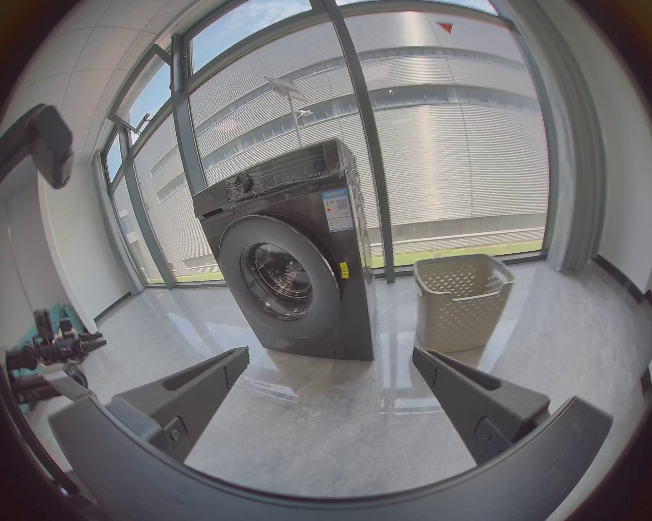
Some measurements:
- cream perforated laundry basket pixel: <461, 305>
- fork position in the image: Can't see any fork
